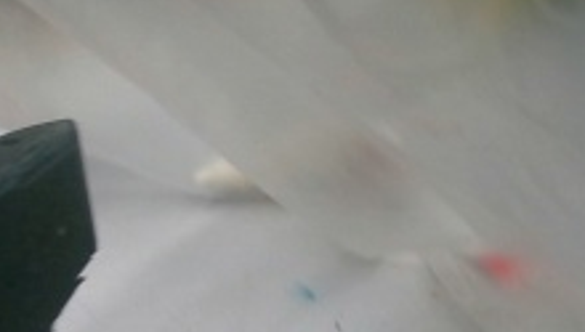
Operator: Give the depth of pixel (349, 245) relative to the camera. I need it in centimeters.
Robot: It's roughly 27.5 cm from the lens.
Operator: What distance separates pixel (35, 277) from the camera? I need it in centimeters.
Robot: It's roughly 7.8 cm from the lens.
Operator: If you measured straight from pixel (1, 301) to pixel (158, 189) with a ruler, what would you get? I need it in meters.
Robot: Around 0.232 m, point to point.
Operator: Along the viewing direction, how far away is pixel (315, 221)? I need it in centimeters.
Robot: Pixel (315, 221) sits about 28.2 cm away.
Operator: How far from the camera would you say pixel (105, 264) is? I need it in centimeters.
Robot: About 26.2 cm.
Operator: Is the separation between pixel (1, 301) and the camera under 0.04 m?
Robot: No
